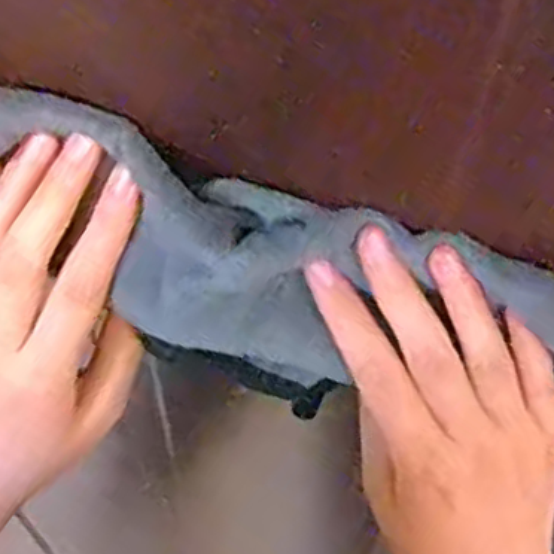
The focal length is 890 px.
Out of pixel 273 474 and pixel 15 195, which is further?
pixel 273 474

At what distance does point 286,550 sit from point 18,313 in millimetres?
1384

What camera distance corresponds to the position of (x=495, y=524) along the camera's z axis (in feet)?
1.234

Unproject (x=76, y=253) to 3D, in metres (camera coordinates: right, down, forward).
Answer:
(-0.078, -0.009, 0.351)

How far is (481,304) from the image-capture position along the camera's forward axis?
1.133 ft

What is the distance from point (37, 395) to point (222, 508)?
1.325 meters

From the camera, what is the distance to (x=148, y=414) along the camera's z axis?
163.0 cm

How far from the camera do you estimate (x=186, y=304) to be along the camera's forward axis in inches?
13.66

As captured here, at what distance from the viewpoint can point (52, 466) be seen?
39.7cm

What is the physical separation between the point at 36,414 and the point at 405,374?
157 millimetres

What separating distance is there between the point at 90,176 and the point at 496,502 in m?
0.213

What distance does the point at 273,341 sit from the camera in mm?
364

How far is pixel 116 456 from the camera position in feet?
5.292

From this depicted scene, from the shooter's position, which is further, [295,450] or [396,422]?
[295,450]

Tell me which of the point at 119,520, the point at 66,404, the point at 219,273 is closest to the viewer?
the point at 219,273

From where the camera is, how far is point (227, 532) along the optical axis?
1.642m

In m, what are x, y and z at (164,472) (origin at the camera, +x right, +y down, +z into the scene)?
(-0.207, 0.362, 1.638)

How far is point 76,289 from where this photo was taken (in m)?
0.354

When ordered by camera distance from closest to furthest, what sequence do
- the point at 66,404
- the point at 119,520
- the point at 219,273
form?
the point at 219,273 → the point at 66,404 → the point at 119,520

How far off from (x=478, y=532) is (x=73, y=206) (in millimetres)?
214

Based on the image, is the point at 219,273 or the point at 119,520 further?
the point at 119,520

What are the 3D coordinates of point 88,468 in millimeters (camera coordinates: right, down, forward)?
(-338, 346, 1604)

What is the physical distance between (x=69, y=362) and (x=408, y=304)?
14.0cm
